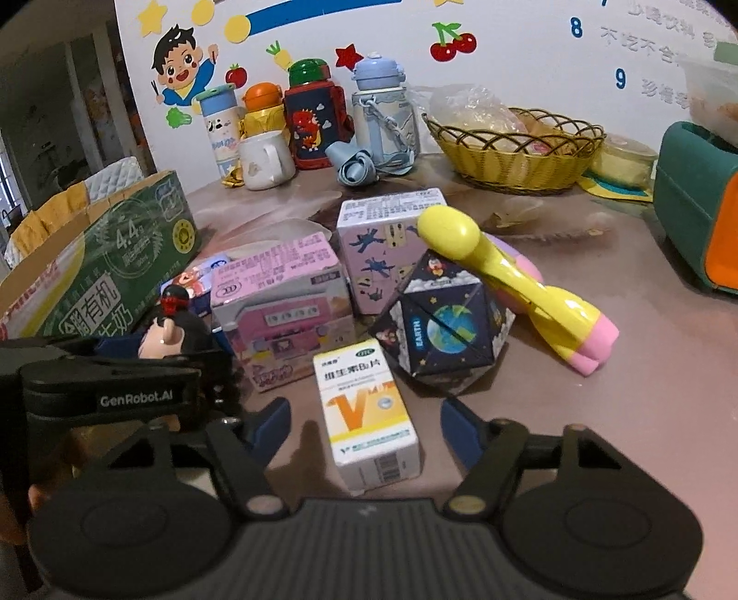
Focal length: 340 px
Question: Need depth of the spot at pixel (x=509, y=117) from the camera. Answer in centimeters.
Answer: Approximately 32.1 cm.

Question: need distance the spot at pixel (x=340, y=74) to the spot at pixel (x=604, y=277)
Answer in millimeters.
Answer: Just about 548 mm.

